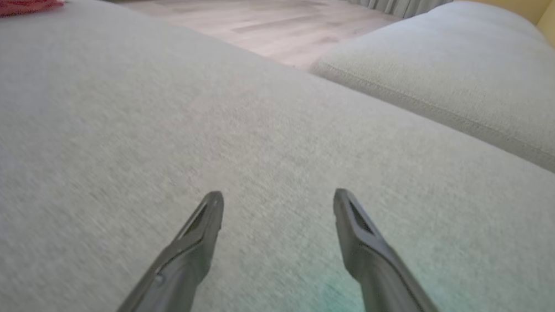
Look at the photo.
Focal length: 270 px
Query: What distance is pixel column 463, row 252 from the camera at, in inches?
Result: 5.0 in.
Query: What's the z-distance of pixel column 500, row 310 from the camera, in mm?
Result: 107 mm.
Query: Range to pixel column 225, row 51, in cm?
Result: 31.4 cm.
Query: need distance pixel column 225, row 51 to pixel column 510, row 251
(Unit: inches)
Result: 11.9 in.
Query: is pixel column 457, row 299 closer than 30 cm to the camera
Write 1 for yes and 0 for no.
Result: 1
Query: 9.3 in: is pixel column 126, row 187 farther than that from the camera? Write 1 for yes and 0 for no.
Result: 0
